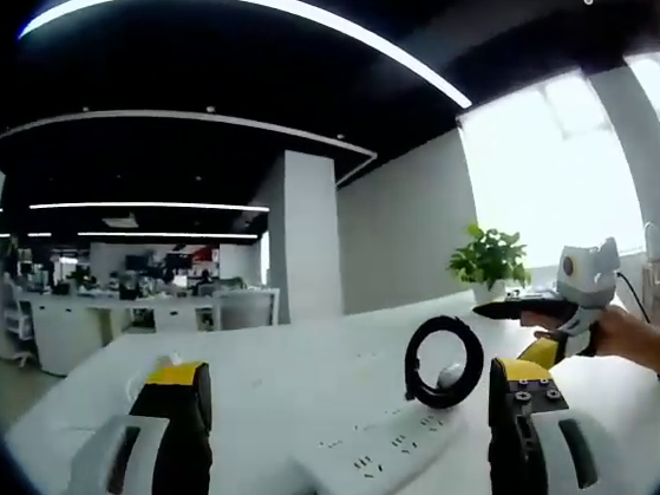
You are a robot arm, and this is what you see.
Q1. checking depth order, the pillar near [306, 235] or point [347, 363] nearer the camera? Tell me briefly.
A1. Point [347, 363] sits closer.

Q2. Depth of the white desk near [274, 388] from the viewer? Tell me briefly.
A2. Estimated at 37.0 cm.

Q3. If I'm looking through this camera, how far away is the white power strip near [383, 449]? Tell me briefly.
A3. The camera is 17.6 cm from the white power strip near [383, 449].

Q4. What's the z-distance of the potted plant near [489, 261] from the camera? Tell me briefly.
A4. It's about 79.2 cm away.

Q5. So which is further, point [376, 229] or point [419, 395]? Tell me briefly.
A5. It's point [376, 229].

Q6. What's the camera's distance to point [505, 363]? Tell me briefly.
A6. 7.5 cm from the camera.

